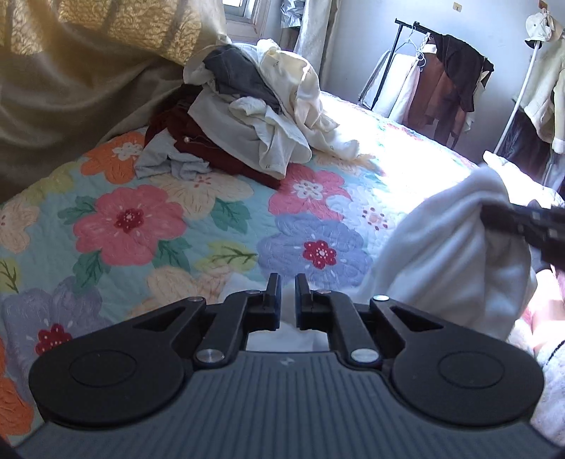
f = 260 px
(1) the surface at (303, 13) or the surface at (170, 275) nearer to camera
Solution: The surface at (170, 275)
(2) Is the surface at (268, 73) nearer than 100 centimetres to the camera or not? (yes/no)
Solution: Yes
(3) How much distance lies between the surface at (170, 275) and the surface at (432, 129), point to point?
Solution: 148.3 centimetres
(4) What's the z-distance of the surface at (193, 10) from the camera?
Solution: 40.8 centimetres
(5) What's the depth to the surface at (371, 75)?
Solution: 137.5 centimetres
